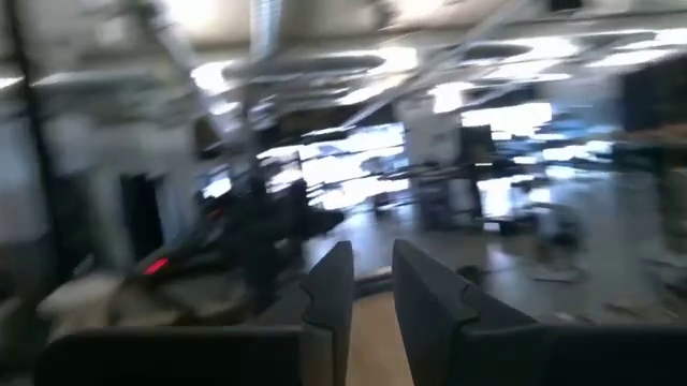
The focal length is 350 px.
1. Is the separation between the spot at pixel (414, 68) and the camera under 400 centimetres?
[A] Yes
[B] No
A
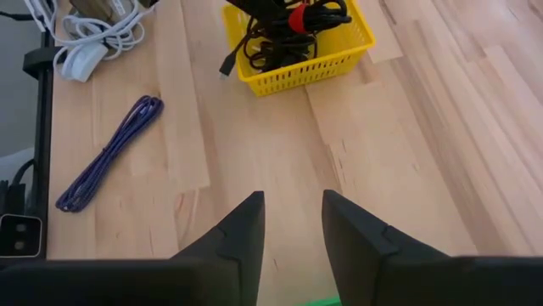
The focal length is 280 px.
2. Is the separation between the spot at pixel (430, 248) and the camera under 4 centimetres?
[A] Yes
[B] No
B
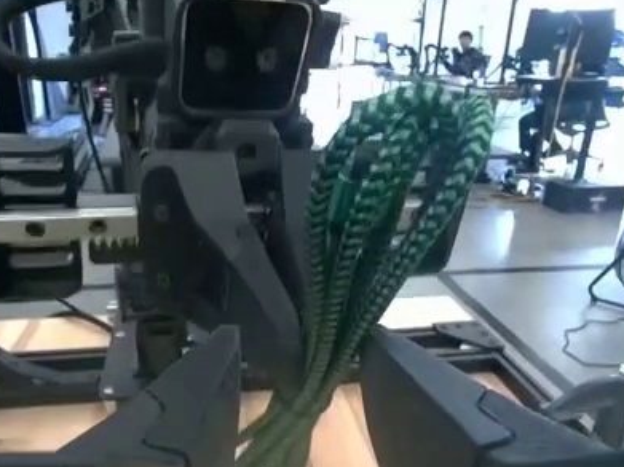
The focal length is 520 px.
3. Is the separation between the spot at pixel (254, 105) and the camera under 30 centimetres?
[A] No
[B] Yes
B
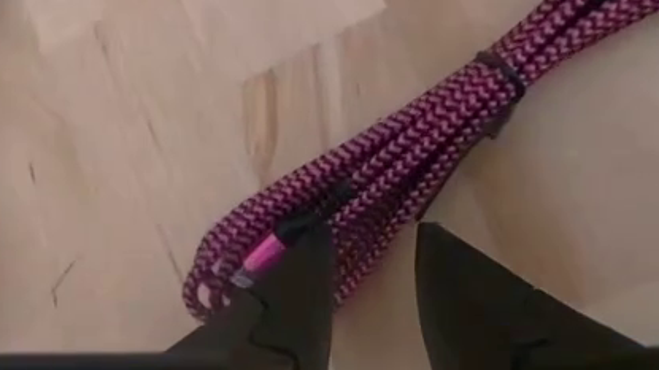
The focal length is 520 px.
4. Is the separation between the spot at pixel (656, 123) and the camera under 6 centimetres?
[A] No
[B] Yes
A
